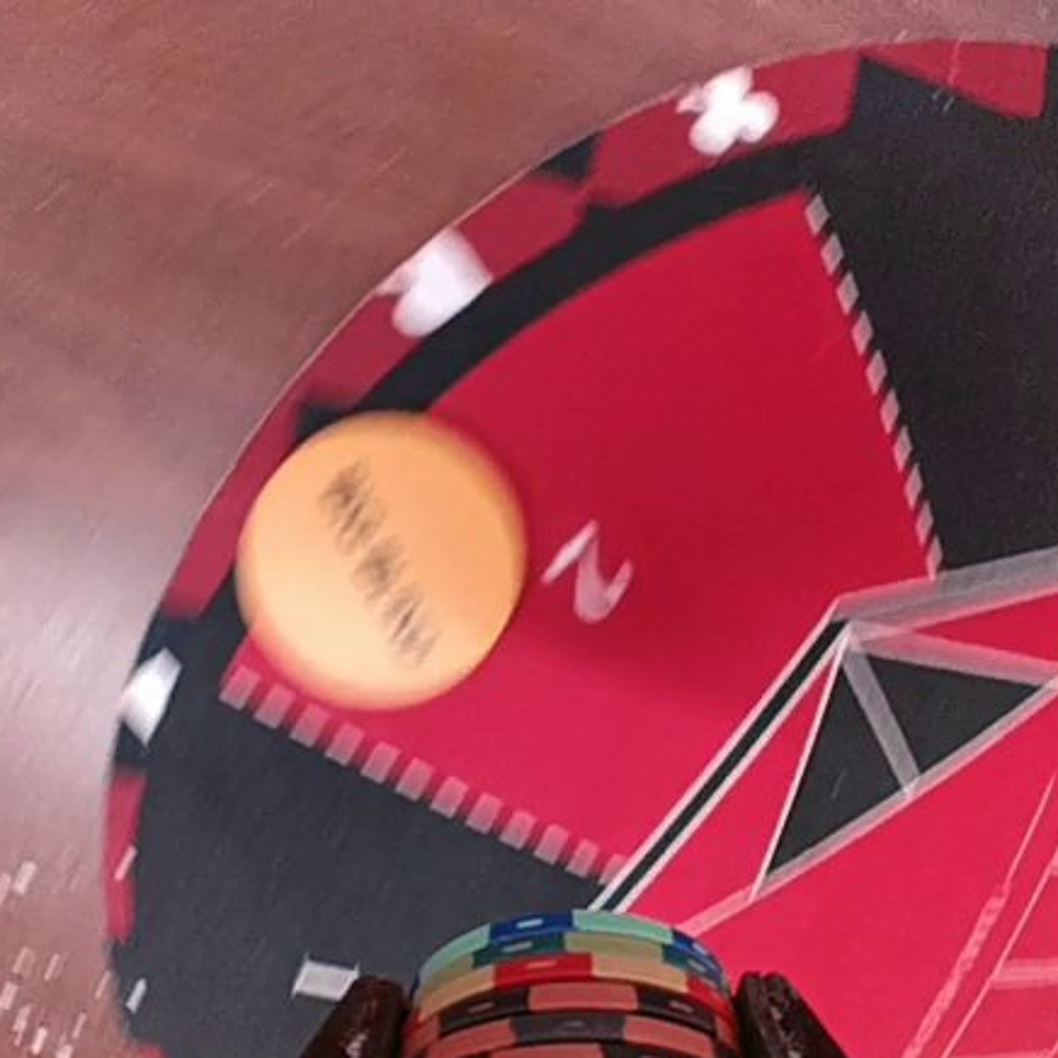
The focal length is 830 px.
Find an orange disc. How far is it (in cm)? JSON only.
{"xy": [384, 544], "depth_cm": 14.0}
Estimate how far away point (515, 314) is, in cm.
13.4
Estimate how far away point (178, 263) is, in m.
0.129
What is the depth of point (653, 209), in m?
0.131
